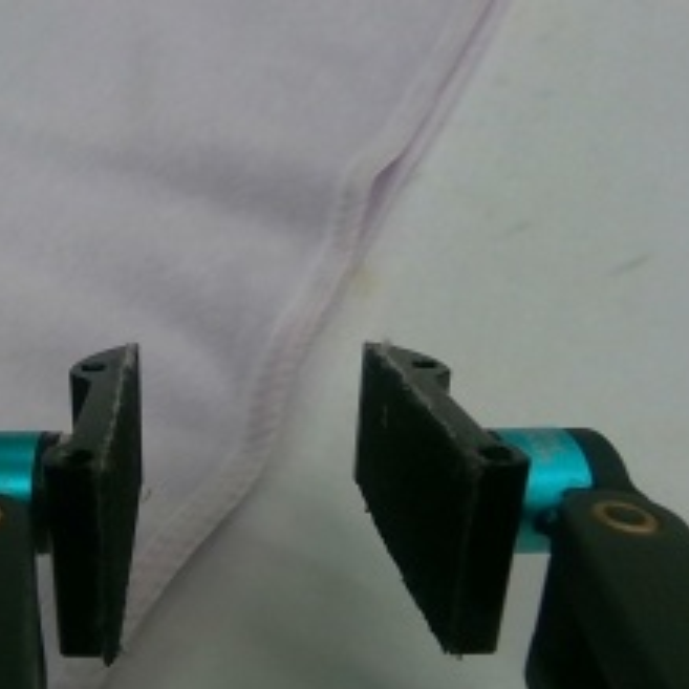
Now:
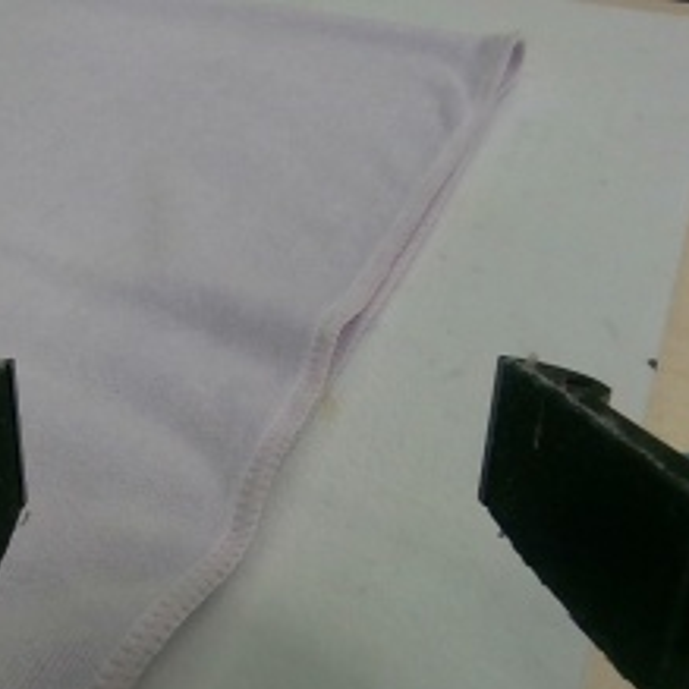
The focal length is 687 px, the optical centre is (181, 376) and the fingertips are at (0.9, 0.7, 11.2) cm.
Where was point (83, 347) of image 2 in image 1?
[59, 230]
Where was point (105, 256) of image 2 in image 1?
[82, 117]
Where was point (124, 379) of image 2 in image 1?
[108, 264]
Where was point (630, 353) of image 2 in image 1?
out of view
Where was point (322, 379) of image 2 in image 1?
[352, 245]
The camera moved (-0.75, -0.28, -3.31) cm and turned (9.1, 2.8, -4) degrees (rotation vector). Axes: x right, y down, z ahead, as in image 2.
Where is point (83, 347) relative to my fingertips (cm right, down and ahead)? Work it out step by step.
In image 1: (59, 230)
Lens distortion: small
Without the rotation = (59, 230) rotated by (-9.1, -2.8, 4) degrees = (34, 331)
Disparity in x = 34 − 83 = -49 px
Pixels from centre = 34 − 181 = -147 px
Depth = (focal length × move right − pixels from centre × move ahead) / disparity = (687 × (-0.75) − (-147) × (-3.31)) / (-49) = (-515.25 − 486.57) / (-49) = -1001.82 / (-49) = 20.4 cm
Right of the camera = (x − centre x) × depth / focal length = (83 − 181) × 20.4 / 687 = -2.9 cm
Down from the camera = (y − centre y) × depth / focal length = (347 − 376) × 20.4 / 687 = -0.9 cm
Offset = (right, down, depth) − fingertips = (-2.9, -0.9, 20.4) − (0.9, 0.7, 11.2) = (-3.8, -1.6, 9.2) cm
Would closing now pinch that exact spot? no
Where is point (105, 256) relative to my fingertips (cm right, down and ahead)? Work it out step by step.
In image 1: (82, 117)
Lens distortion: small
Without the rotation = (82, 117) rotated by (-9.1, -2.8, 4) degrees = (67, 227)
Disparity in x = 67 − 105 = -38 px
Pixels from centre = 67 − 181 = -114 px
Depth = (focal length × move right − pixels from centre × move ahead) / disparity = (687 × (-0.75) − (-114) × (-3.31)) / (-38) = (-515.25 − 377.34) / (-38) = -892.59 / (-38) = 23.5 cm
Right of the camera = (x − centre x) × depth / focal length = (105 − 181) × 23.5 / 687 = -2.6 cm
Down from the camera = (y − centre y) × depth / focal length = (256 − 376) × 23.5 / 687 = -4.1 cm
Offset = (right, down, depth) − fingertips = (-2.6, -4.1, 23.5) − (0.9, 0.7, 11.2) = (-3.5, -4.8, 12.3) cm
Would closing now pinch that exact spot? no
